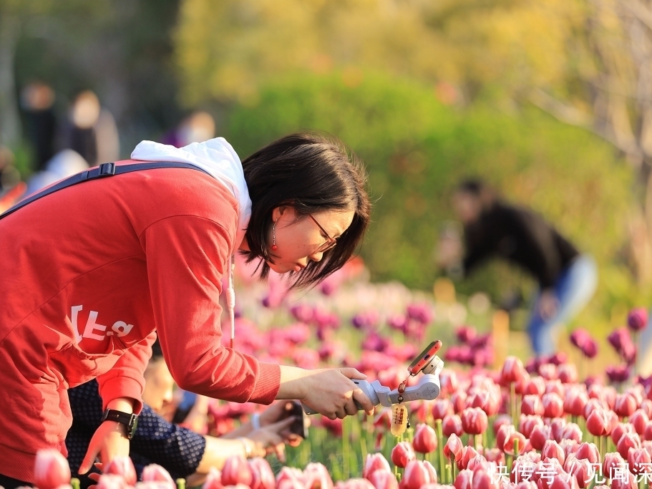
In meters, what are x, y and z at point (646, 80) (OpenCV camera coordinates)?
(3.11, -1.59, 19.17)

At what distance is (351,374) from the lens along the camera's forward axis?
473 centimetres

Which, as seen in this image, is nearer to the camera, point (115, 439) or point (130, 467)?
point (130, 467)

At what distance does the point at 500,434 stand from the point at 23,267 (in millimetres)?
1497

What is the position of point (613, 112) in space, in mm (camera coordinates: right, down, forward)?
(3736, -1719, 25656)

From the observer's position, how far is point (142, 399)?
640cm

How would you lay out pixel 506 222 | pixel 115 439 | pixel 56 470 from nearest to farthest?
pixel 56 470 → pixel 115 439 → pixel 506 222

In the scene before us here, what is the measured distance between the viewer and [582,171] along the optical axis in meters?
19.1

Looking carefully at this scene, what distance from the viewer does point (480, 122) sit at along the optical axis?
20.0m

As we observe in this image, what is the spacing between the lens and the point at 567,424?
544 centimetres

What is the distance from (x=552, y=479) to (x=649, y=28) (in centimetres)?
1155

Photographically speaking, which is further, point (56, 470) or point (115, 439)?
point (115, 439)

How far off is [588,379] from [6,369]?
3.56 metres

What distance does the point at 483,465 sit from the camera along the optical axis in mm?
4040

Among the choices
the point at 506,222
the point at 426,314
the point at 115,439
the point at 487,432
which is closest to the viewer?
the point at 115,439

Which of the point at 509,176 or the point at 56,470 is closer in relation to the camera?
the point at 56,470

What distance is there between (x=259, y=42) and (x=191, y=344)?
40.0 metres

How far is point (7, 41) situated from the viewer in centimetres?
6065

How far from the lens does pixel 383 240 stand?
18956 mm

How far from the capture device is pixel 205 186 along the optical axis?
427 centimetres

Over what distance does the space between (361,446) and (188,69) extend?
133ft

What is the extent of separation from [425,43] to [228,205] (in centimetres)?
3617

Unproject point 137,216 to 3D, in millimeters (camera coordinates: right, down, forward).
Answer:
(-402, -60, 4213)
